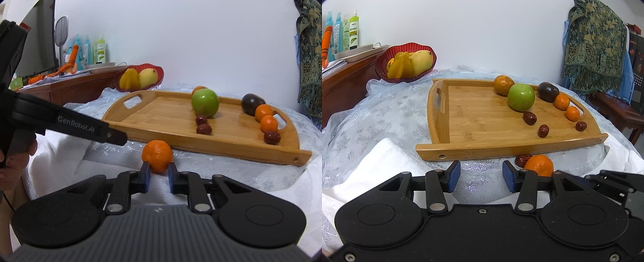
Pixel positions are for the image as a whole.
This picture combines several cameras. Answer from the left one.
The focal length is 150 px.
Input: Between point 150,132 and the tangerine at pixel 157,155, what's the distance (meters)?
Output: Approx. 0.075 m
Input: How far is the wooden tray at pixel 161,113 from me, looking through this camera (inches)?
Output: Approx. 12.8 in
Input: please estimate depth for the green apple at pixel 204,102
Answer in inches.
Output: Approx. 10.8 in
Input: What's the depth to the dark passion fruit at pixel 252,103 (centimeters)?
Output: Approx. 29.3 cm
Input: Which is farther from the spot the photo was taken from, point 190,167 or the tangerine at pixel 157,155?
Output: Point 190,167
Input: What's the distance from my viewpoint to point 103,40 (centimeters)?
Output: Approx. 68.9 cm
